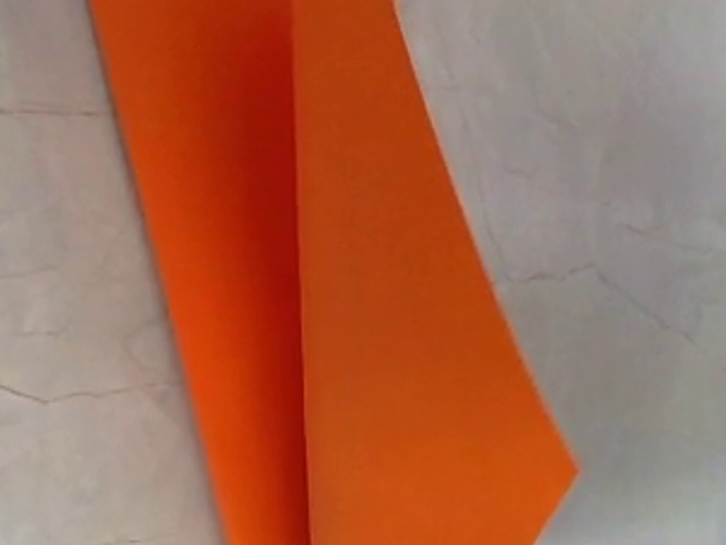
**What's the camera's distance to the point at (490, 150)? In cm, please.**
23.4

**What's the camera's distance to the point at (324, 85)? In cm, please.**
13.6

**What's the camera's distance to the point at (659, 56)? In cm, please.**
27.7

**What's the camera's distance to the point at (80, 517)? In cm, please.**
17.1

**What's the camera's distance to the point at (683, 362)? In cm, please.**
30.4

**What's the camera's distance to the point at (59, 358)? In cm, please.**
16.5

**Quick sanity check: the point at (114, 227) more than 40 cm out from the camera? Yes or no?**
no

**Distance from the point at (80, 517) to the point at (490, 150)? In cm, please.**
12.8

